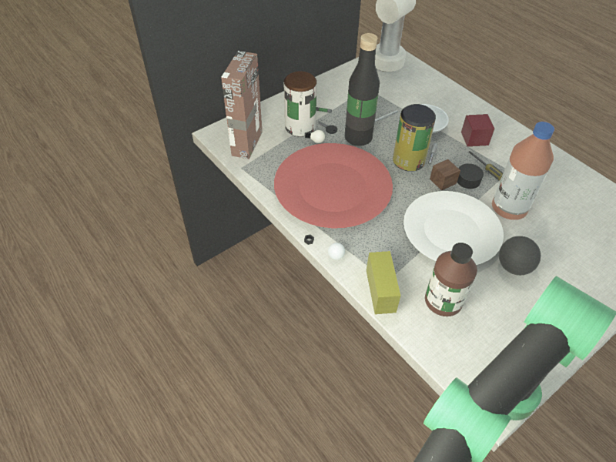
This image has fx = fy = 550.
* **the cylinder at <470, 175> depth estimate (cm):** 106
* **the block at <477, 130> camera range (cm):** 111
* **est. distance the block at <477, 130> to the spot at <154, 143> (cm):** 135
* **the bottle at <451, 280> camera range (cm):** 81
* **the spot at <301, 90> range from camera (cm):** 107
